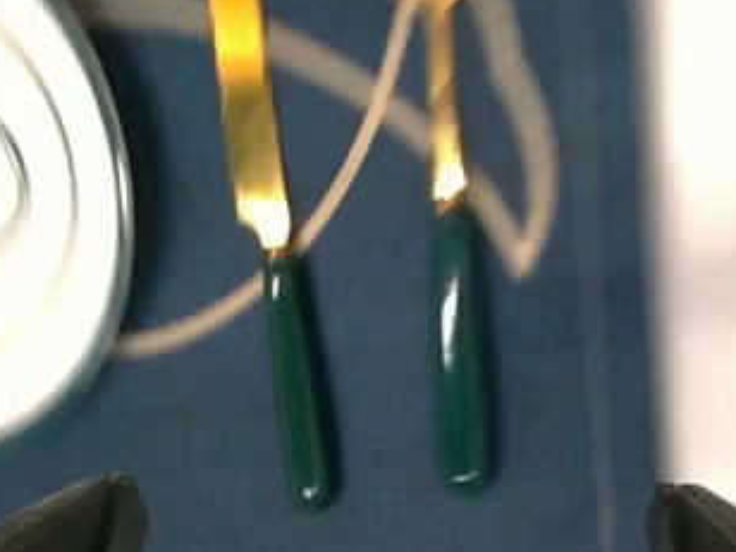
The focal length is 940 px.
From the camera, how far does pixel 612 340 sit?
0.261 meters

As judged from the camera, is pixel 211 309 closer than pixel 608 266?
No

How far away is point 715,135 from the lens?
24.5 cm

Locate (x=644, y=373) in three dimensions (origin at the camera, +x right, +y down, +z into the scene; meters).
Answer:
(0.078, 0.028, 0.260)

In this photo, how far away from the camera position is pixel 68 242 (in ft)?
0.995

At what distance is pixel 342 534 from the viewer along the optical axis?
0.972 feet

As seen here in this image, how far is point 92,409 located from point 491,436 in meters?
0.134

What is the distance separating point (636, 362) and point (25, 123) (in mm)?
198

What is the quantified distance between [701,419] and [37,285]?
210 millimetres

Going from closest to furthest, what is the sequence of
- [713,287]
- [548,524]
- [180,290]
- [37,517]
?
[37,517]
[713,287]
[548,524]
[180,290]

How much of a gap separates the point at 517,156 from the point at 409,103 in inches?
1.32

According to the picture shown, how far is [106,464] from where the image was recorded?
1.042 ft

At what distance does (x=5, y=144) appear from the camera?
1.000 ft

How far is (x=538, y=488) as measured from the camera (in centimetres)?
27.4

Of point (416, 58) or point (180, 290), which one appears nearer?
point (416, 58)

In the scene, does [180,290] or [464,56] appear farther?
[180,290]

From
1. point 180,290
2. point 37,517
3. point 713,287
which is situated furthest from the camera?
point 180,290

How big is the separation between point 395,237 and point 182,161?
0.069 m

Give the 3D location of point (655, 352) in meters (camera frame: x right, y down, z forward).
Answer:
(0.081, 0.021, 0.258)

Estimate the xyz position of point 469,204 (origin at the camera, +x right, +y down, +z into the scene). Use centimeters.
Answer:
(2.9, -2.0, 26.7)

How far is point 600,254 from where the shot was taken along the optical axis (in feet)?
0.848

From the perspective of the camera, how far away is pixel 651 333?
0.258 m

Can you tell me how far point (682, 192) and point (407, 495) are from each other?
122mm
